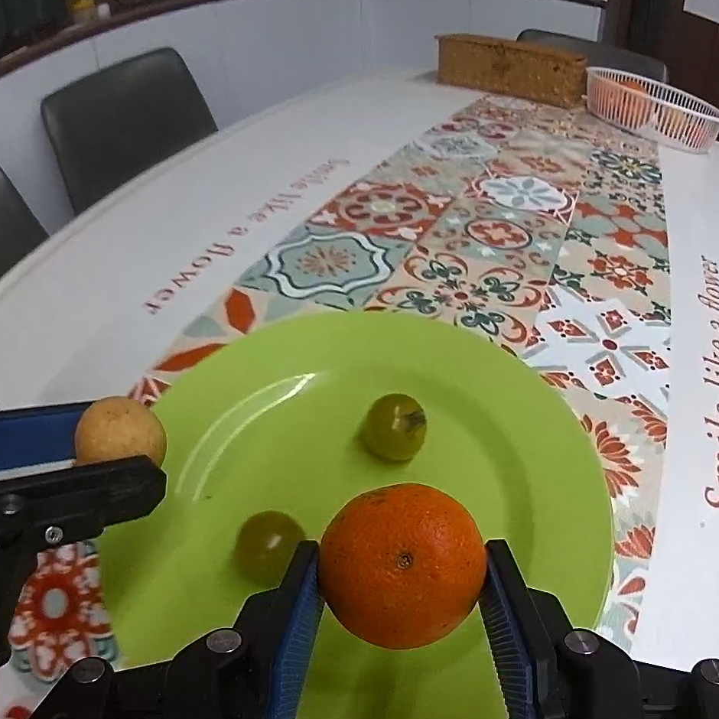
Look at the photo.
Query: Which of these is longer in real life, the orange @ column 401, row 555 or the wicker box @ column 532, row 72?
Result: The wicker box.
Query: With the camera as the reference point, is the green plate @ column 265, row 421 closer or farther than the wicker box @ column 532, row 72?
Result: Closer.
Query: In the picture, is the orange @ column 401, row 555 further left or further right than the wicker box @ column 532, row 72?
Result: Left.
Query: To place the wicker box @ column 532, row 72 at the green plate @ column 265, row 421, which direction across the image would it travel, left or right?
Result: Left.
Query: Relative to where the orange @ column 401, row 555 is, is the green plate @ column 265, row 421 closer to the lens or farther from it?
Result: Farther.
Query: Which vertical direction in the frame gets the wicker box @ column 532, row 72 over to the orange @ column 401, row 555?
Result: Down.
